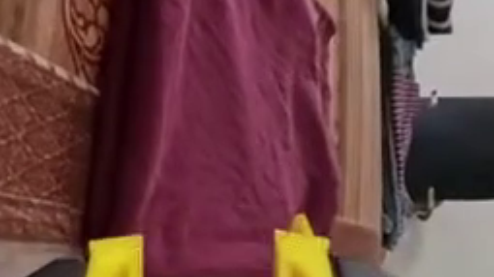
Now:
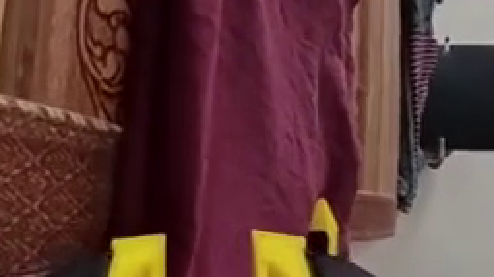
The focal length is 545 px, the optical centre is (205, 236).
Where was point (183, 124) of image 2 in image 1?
[152, 85]
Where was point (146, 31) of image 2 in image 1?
[122, 16]
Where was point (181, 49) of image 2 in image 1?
[152, 23]
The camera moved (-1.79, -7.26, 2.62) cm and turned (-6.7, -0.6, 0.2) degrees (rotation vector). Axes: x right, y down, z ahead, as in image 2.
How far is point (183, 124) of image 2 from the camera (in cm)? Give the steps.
In image 1: (152, 85)
Lens distortion: small
With the camera's turn undone = (152, 85) rotated by (6.7, 0.6, -0.2) degrees = (155, 14)
Parallax in y = 14 - 124 = -110 px
Pixels from centre = 14 - 236 = -222 px
Depth = (focal length · move down - pixels from centre · move ahead) / parallax = (545 · (-7.26) - (-222) · 2.62) / (-110) = (-3956.7 - (-581.64)) / (-110) = -3375.06 / (-110) = 30.7 cm
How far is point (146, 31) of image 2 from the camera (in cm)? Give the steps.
In image 1: (122, 16)
Lens distortion: too large to triangulate
Depth by eye ≈ 30.3 cm
